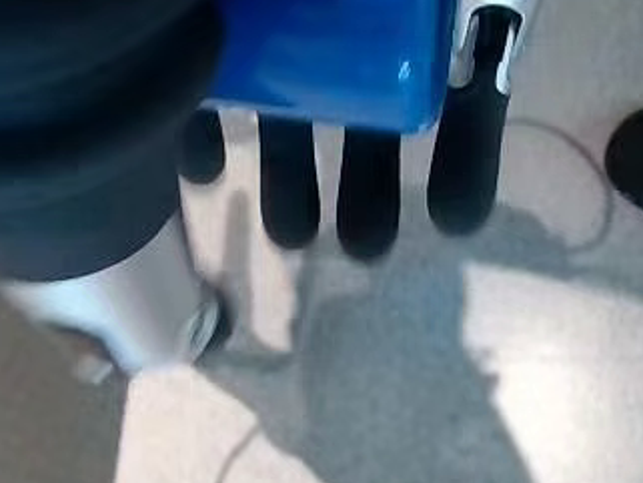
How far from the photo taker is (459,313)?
18.19 inches

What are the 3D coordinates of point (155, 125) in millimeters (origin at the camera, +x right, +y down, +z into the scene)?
(-18, -12, 67)

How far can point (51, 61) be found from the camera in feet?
0.174

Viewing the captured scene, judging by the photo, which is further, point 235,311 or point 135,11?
point 235,311

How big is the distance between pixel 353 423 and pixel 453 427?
7.3 centimetres

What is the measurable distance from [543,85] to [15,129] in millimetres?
431

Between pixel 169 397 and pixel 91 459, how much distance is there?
8.2 centimetres

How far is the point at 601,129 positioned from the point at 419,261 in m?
0.153

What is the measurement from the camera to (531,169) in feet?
1.463

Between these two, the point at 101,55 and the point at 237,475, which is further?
the point at 237,475

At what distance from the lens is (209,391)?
490 mm

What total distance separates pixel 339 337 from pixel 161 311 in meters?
0.355

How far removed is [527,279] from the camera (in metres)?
0.452

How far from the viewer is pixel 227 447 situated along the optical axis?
491mm

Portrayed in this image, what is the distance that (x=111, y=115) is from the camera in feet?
0.209

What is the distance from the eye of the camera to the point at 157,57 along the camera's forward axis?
64 millimetres

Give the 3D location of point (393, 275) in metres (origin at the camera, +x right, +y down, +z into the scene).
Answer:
(0.053, 0.025, 0.469)

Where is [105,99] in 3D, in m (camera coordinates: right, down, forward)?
(-0.022, -0.014, 0.062)

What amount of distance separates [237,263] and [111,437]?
0.172 meters

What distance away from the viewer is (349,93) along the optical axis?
0.080 meters
